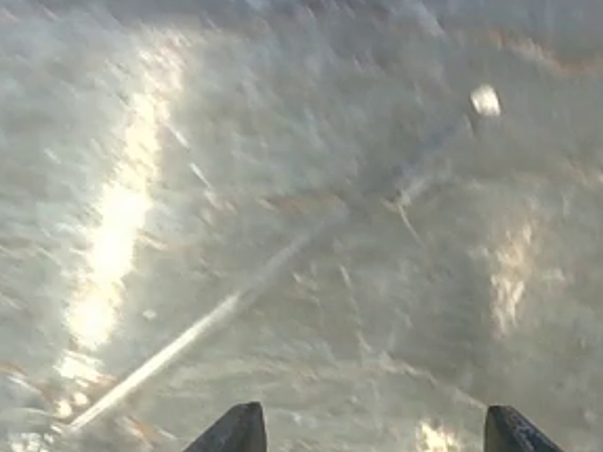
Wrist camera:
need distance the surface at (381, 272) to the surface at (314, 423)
roughly 4.8 cm
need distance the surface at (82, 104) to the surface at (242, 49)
roughly 4.6 cm
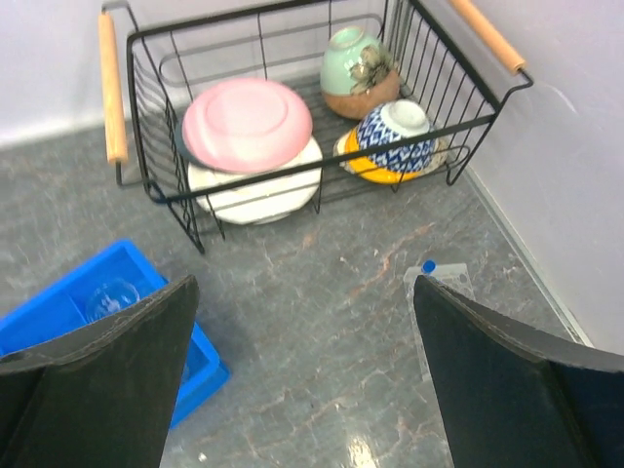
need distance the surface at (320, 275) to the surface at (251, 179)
roughly 16.9 cm
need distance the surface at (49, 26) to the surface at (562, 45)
roughly 66.8 cm
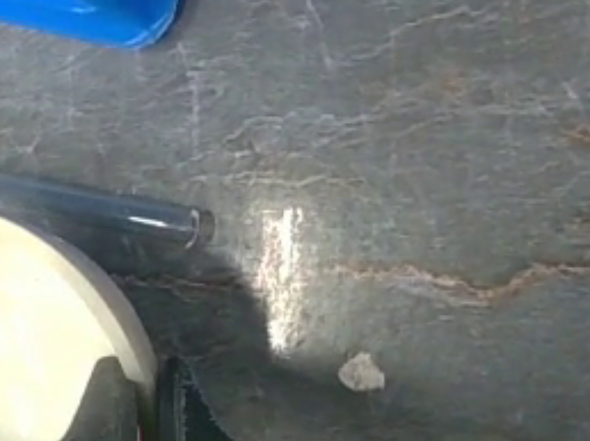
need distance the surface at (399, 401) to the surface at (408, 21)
roughly 6.0 cm
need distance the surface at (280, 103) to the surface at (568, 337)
roughly 5.8 cm
